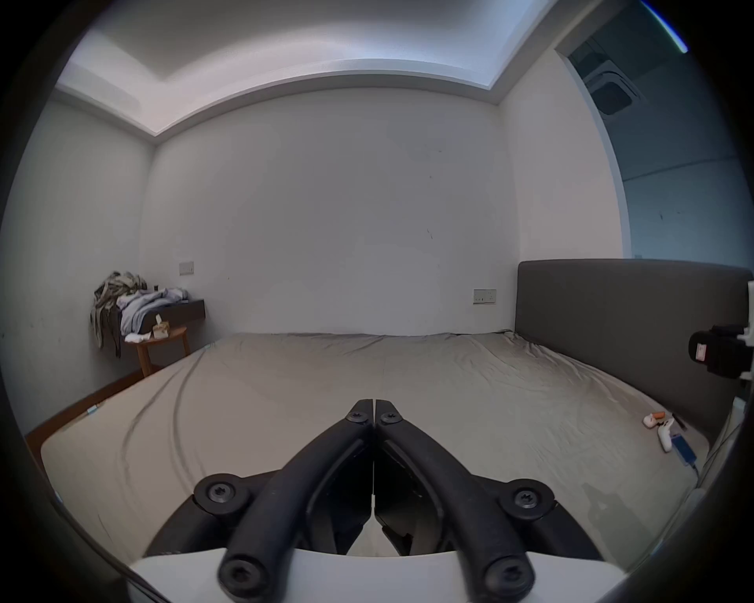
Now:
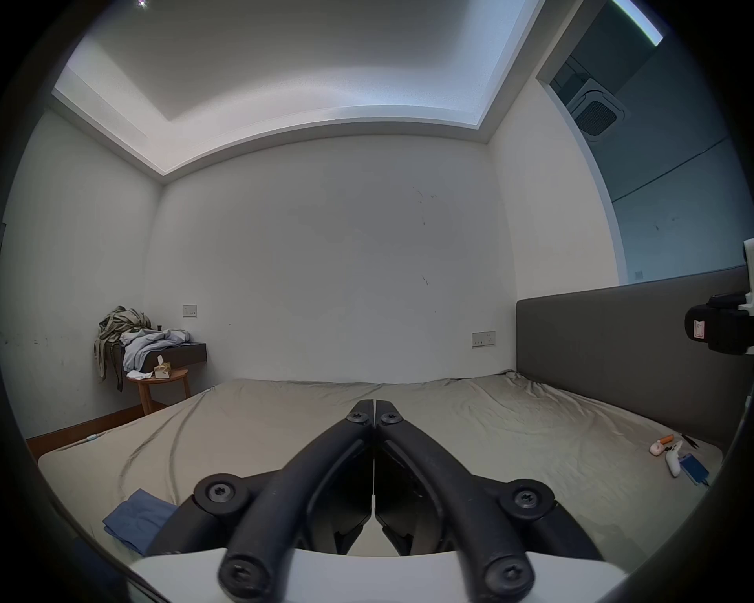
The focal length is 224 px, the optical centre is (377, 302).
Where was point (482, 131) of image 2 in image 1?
[493, 92]
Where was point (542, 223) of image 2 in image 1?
[550, 188]
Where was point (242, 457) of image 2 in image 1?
[248, 412]
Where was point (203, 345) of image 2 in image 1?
[201, 302]
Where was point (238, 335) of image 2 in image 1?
[237, 290]
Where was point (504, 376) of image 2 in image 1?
[503, 335]
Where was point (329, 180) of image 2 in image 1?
[332, 131]
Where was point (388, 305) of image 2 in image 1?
[391, 257]
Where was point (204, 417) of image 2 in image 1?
[205, 374]
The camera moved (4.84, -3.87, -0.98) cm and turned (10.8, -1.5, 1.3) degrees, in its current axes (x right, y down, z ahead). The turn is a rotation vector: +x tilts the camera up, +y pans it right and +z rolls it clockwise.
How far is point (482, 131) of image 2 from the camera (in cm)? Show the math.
Same point in image 1: (493, 92)
Lens distortion: too large to triangulate
Estimated depth ≈ 132.6 cm
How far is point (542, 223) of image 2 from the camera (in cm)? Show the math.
Same point in image 1: (550, 188)
Lens distortion: too large to triangulate
Estimated depth ≈ 103.4 cm
